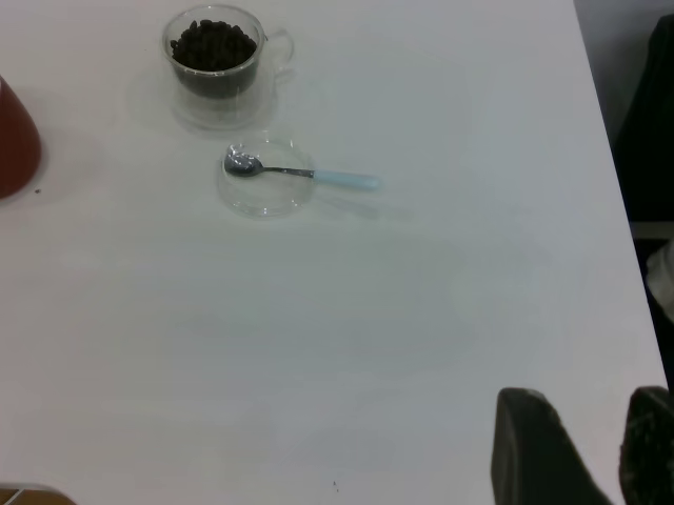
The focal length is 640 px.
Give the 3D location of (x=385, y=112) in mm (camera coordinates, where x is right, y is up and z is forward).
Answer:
(52, 139, 608)

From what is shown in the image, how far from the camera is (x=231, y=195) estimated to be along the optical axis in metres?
0.553

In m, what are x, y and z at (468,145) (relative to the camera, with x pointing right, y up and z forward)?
(0.126, 0.104, 0.592)

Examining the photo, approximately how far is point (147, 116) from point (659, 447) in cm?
55.3

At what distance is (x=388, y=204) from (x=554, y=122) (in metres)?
0.189

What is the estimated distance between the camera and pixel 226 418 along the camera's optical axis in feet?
1.498

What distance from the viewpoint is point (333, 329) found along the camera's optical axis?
494 millimetres

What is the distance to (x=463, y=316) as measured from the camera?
19.87 inches

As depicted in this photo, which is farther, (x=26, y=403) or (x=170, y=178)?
(x=170, y=178)

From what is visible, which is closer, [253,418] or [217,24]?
[253,418]

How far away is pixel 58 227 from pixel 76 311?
8.0 centimetres

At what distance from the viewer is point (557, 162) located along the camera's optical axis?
586 millimetres

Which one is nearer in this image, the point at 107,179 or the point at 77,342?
the point at 77,342

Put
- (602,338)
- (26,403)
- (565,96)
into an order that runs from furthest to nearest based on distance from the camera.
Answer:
(565,96)
(602,338)
(26,403)

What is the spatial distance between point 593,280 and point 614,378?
83 mm

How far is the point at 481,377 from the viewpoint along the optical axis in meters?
0.480

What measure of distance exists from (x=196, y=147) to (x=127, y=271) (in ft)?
0.442

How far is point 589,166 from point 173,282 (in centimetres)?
38.1

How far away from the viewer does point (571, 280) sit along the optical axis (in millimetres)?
525

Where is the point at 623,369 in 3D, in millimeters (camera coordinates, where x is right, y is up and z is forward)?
(221, -84, 488)

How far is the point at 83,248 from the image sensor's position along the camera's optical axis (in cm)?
51.9

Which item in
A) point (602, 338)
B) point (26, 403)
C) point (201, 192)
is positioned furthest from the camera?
point (201, 192)

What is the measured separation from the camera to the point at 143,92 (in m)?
0.606
